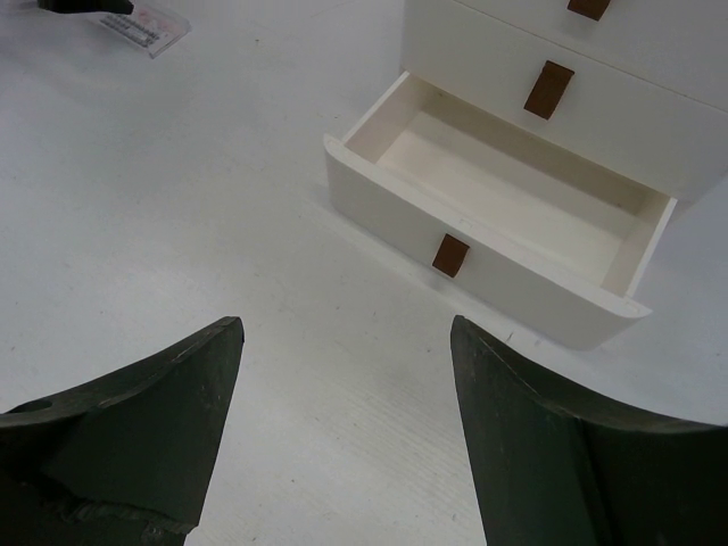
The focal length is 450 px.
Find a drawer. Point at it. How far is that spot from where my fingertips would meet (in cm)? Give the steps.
Where the fingertips would meet: at (345, 329), depth ≈ 14.9 cm
Drawer: at (554, 233), depth ≈ 39.7 cm
Ahead = object depth − fingertip depth = 39.7 − 14.9 = 24.8 cm
Right of the fingertips ≈ 17.6 cm
Down from the fingertips ≈ -5.8 cm
Total distance = √(ahead² + right² + down²) = √(24.8² + 17.6² + (-5.8)²) = 31.0 cm
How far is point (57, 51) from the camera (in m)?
0.509
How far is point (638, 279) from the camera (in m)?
0.301
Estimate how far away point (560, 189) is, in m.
0.416
